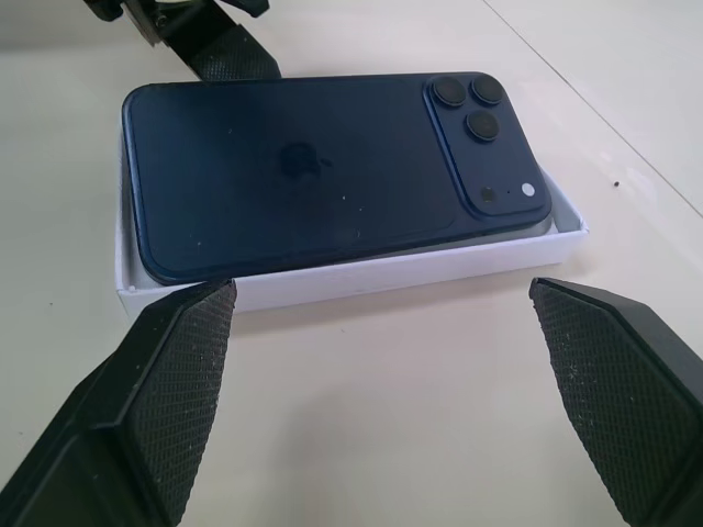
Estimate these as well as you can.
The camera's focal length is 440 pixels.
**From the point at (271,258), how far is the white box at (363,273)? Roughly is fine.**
Measured point to point, the point at (271,258) and the white box at (363,273) are 35 mm apart.

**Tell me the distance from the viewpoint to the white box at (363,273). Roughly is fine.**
The white box at (363,273) is at a depth of 160 mm.

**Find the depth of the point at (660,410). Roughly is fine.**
The point at (660,410) sits 61 mm from the camera.

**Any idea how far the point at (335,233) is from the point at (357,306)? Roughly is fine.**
Going straight from the point at (335,233) to the point at (357,306) covers 37 mm.

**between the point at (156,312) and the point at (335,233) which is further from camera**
Of the point at (156,312) and the point at (335,233), the camera is farther from the point at (335,233).

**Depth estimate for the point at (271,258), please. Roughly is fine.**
Measured from the camera, the point at (271,258) is 145 mm away.

